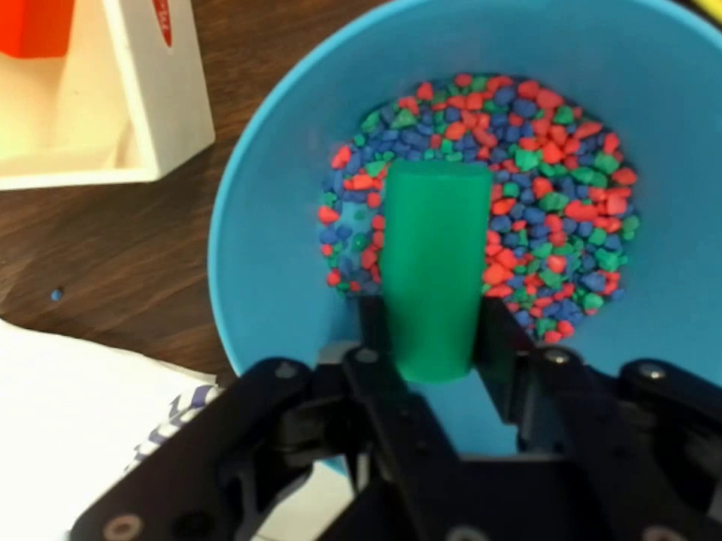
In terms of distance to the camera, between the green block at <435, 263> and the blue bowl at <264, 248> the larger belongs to the blue bowl.
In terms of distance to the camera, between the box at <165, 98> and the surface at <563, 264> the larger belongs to the surface at <563, 264>.
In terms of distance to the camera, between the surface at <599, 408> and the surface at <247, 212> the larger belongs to the surface at <247, 212>.
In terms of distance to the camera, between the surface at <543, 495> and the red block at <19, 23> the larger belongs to the red block at <19, 23>.
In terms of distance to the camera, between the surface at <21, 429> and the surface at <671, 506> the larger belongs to the surface at <21, 429>.
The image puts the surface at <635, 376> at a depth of 4.8 in.
